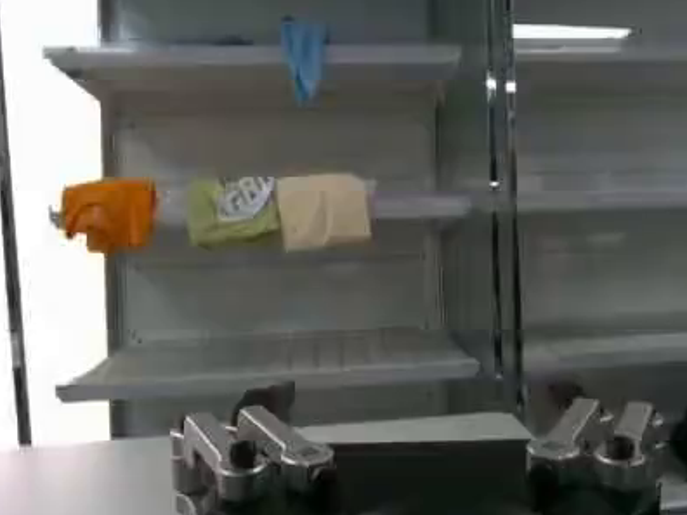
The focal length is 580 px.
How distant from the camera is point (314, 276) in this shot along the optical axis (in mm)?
1622

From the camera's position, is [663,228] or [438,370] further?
[663,228]

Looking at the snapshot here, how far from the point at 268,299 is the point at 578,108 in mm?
1014

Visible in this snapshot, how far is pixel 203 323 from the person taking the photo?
162.5 centimetres

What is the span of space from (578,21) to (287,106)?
2.581 ft

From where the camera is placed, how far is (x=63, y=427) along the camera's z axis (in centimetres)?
179.0

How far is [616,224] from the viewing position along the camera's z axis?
63.54 inches

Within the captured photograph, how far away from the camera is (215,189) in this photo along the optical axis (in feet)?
4.122

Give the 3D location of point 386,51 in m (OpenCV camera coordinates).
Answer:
(0.096, -0.454, 1.272)

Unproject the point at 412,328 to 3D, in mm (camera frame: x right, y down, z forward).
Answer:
(196, 201, 1612)

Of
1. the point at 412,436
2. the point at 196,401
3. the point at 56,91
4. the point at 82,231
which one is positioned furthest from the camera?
the point at 56,91

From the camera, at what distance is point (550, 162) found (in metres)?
1.564

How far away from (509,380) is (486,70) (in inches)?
24.80

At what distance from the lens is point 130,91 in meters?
1.488

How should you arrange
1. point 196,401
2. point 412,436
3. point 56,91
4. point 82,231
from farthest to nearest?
1. point 56,91
2. point 196,401
3. point 82,231
4. point 412,436

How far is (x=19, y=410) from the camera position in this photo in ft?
3.762

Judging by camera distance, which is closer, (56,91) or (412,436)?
(412,436)

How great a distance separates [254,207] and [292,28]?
15.49 inches

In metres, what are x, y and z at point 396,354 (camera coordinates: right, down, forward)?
(0.127, 0.229, 1.345)

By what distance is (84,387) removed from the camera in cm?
125.3

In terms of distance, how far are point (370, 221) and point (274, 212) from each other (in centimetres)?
20.4

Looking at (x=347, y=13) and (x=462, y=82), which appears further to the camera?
(x=347, y=13)

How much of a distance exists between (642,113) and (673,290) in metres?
0.529
